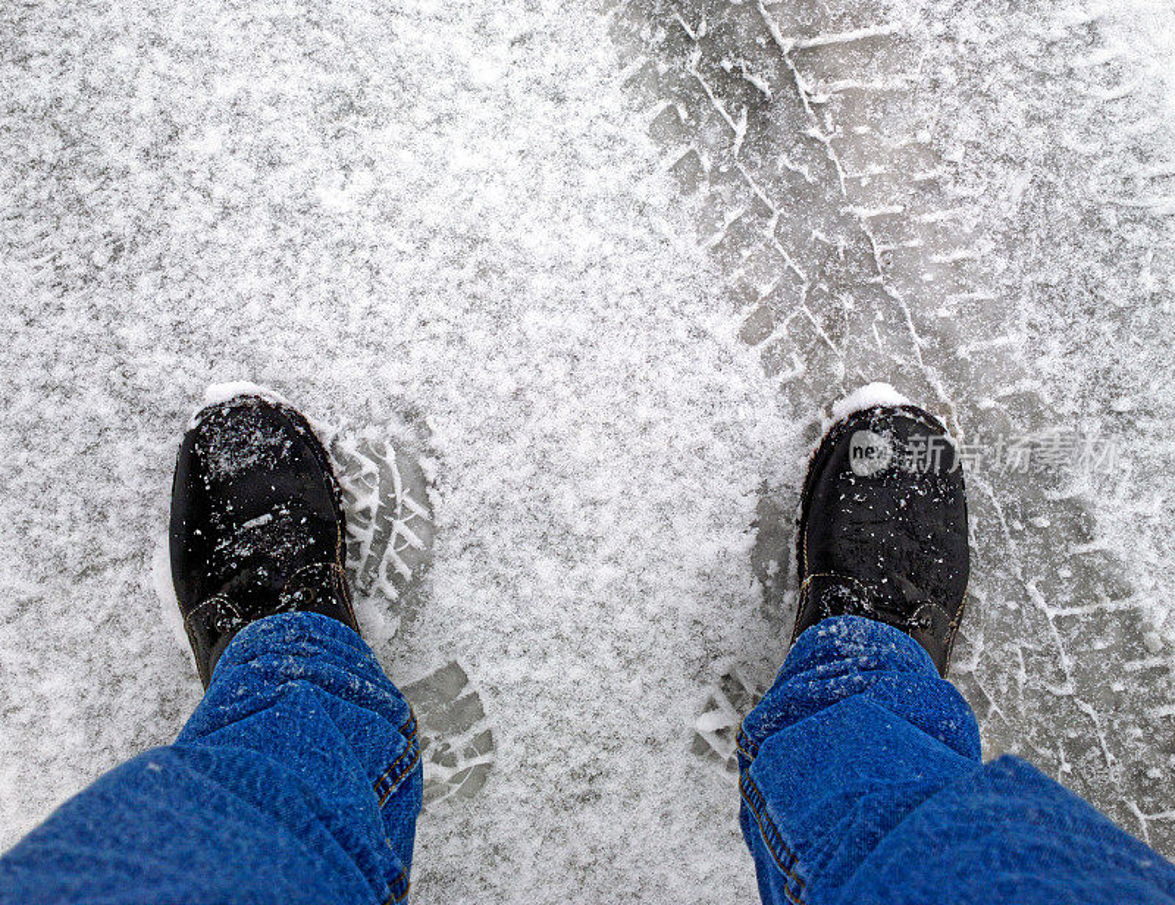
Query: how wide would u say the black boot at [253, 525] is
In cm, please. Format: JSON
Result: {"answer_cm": 10.8}
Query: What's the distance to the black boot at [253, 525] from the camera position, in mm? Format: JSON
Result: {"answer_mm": 528}
